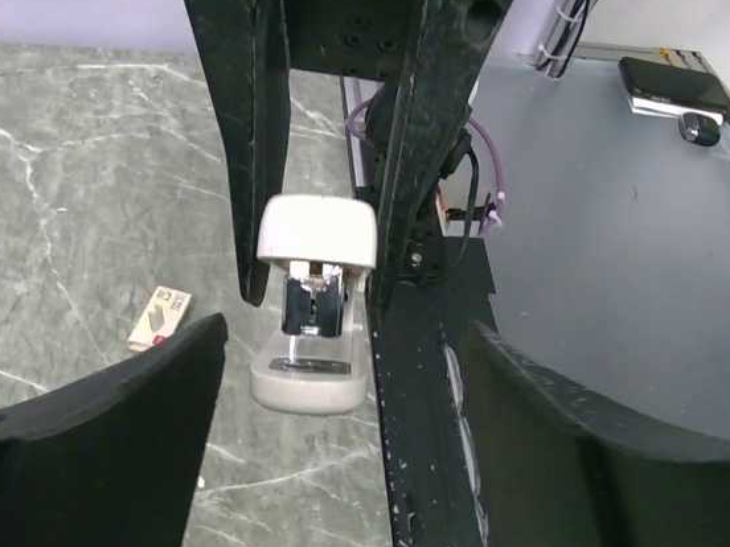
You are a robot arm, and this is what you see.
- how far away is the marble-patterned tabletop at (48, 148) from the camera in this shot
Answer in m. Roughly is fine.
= 0.52
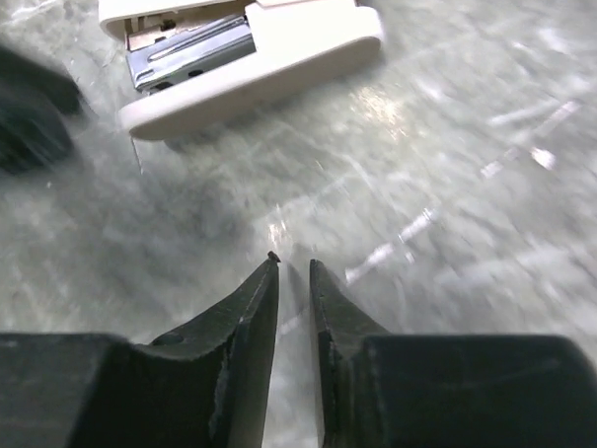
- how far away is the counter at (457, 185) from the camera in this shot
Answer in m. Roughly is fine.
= 0.15
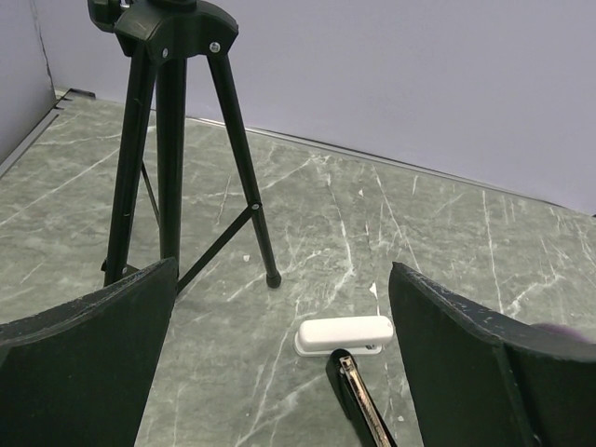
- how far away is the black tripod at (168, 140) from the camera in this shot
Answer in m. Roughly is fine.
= 0.25
